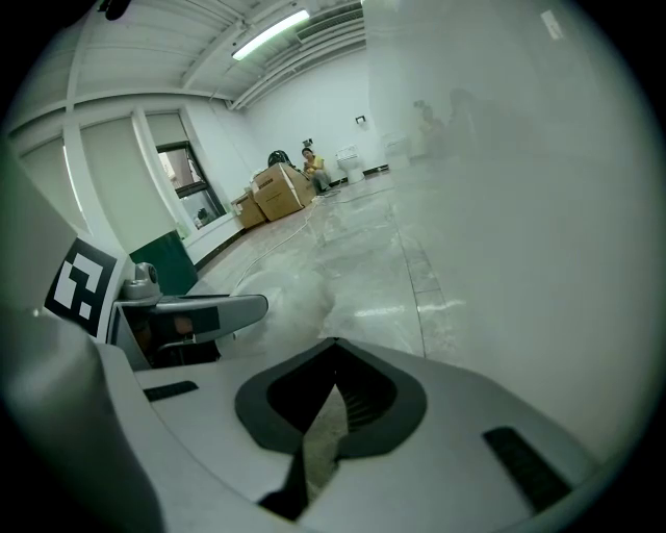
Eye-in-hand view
What distance is pixel (451,283) from the camera at? Answer: Its depth is about 27.6 cm.
Does pixel (341,261) fall at a range of less than 97 cm from the camera? Answer: yep
Tell me whether pixel (283,125) is closer to the camera than pixel (399,208). Answer: nope
Tell me the distance between the camera and pixel (474,203). Answer: Pixel (474,203) sits about 12.8 cm away.
Find the distance between pixel (475,216) and the camera. Answer: About 13.3 cm from the camera.
